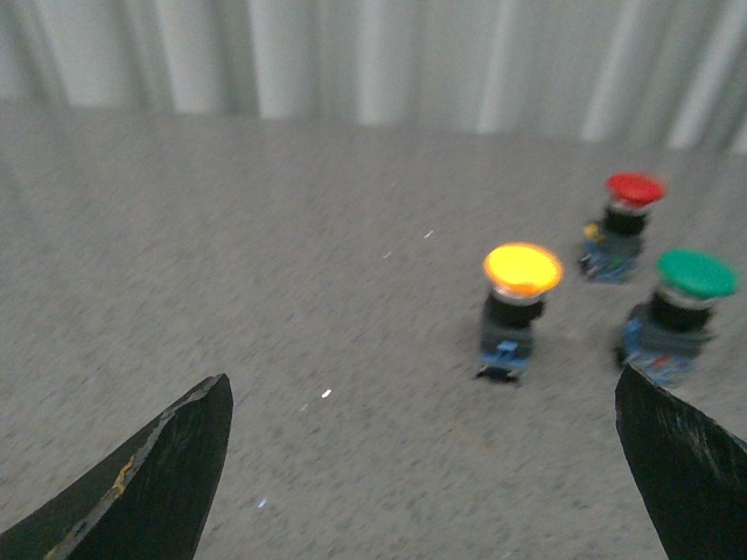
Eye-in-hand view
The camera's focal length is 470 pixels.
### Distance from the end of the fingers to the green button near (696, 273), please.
21 cm

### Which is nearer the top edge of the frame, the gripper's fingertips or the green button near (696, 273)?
the green button near (696, 273)

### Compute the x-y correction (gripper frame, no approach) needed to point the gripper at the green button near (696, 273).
right 16 cm; down 4 cm

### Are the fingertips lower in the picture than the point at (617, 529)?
no

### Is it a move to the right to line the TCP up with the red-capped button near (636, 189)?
yes

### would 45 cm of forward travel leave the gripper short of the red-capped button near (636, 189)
no

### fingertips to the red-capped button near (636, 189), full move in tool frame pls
right 17 cm; down 3 cm; forward 23 cm

